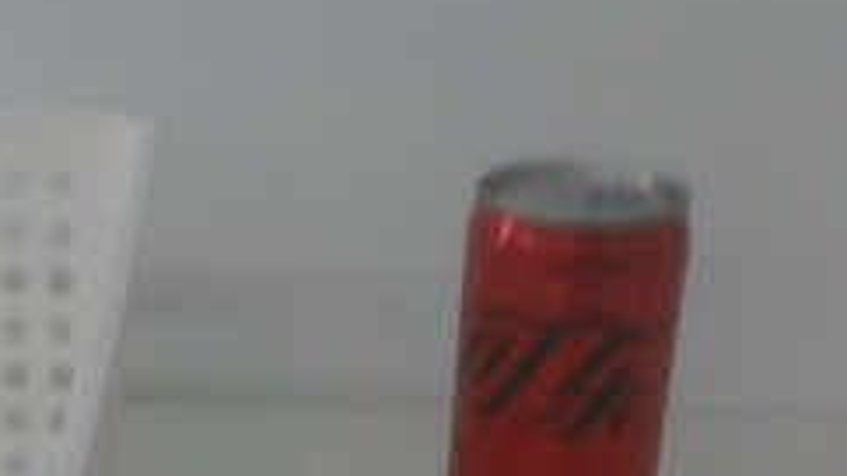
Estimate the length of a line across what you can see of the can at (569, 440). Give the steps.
Actual span ≈ 5.3 cm
Edges: (452, 425), (656, 452)
Span in the image = √((656 − 452)² + (452 − 425)²) = 206 px
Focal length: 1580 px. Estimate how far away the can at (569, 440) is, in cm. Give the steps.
Distance = focal length × actual span / span in the image = 1580 × 5.3 / 206 = 40.7 cm
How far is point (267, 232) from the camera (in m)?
0.611
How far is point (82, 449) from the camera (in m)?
0.278
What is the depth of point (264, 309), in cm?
62.5
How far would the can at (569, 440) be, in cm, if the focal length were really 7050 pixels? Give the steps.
Distance = focal length × actual span / span in the image = 7050 × 5.3 / 206 = 181.4 cm
